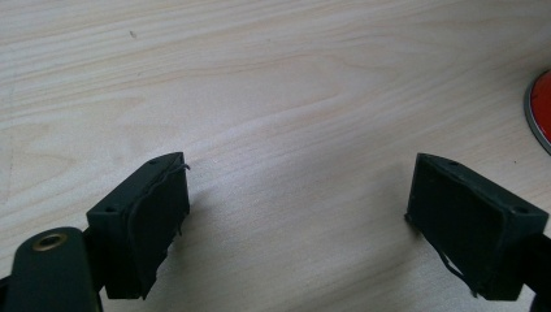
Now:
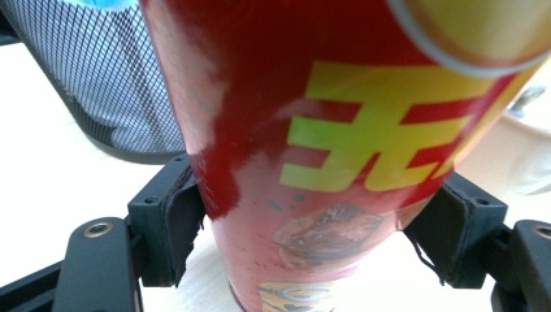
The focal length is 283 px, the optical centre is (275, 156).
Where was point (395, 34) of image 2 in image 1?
moved
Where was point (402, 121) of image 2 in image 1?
moved
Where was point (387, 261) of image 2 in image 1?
out of view
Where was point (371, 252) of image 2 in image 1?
out of view
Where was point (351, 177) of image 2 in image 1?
moved
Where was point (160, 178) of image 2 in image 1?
on the gripper
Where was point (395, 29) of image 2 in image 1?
moved
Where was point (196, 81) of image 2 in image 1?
moved
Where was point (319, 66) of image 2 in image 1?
moved
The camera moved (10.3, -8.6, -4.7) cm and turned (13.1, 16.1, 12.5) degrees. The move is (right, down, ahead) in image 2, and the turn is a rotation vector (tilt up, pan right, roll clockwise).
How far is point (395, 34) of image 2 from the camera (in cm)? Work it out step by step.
In image 1: it moved, so can't triangulate
Estimated depth ≈ 3.2 cm
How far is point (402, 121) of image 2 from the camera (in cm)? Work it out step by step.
In image 1: it moved, so can't triangulate
Estimated depth ≈ 4.1 cm
